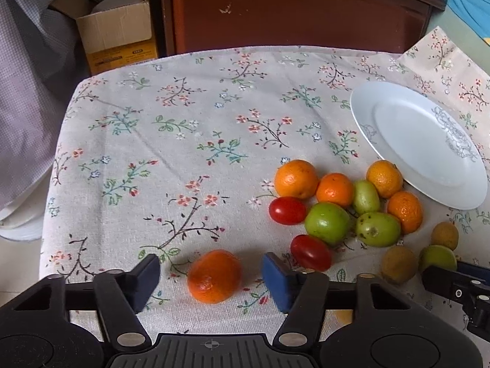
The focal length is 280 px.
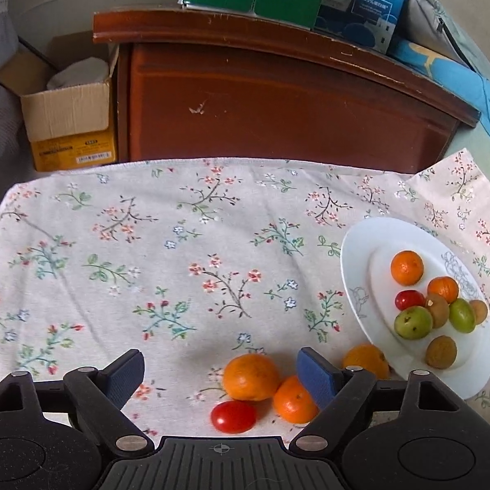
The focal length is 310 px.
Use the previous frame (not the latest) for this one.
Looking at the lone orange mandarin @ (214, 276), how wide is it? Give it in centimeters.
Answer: About 3.1 cm.
